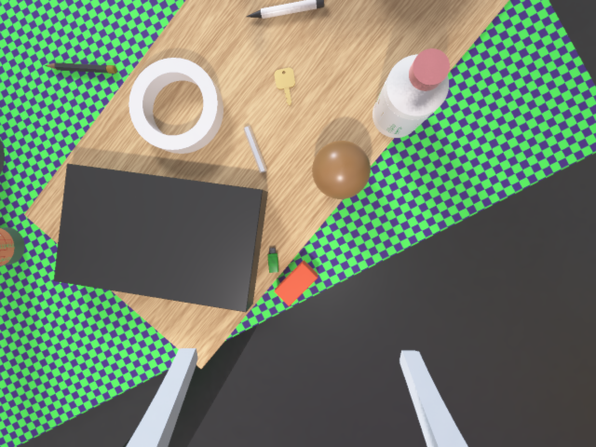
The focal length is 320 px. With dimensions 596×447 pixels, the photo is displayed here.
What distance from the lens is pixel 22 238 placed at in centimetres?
42.9

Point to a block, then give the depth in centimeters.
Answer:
[296,283], 37.5 centimeters

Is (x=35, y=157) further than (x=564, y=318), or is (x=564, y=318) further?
(x=564, y=318)

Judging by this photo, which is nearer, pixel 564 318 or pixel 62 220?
pixel 62 220

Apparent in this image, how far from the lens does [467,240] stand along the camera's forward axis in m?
1.111

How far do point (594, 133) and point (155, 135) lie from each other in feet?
1.711

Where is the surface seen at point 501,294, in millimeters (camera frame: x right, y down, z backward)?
(707, 247, -1107)

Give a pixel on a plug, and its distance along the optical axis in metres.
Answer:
(273, 261), 0.395 metres

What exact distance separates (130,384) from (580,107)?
2.157 ft

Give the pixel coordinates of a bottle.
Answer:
[412, 93]

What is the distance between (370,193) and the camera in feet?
1.296

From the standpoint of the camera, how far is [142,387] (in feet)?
3.973

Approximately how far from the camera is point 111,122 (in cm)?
41.4

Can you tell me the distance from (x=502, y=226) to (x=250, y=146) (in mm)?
1046

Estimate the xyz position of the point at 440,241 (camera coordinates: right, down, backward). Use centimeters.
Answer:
(50.1, 6.4, -111.8)

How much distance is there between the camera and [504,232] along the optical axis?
110.2 centimetres

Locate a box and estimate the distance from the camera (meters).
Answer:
(160,237), 0.374 meters

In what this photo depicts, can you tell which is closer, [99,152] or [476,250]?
[99,152]

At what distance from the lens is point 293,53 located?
39.5cm

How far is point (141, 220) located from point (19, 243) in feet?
0.634

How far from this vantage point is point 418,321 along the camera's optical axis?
1130mm

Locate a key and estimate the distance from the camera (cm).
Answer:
(285, 81), 39.4 cm

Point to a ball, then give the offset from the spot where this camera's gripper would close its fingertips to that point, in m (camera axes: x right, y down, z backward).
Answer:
(341,169), offset (0.044, -0.111, -0.193)
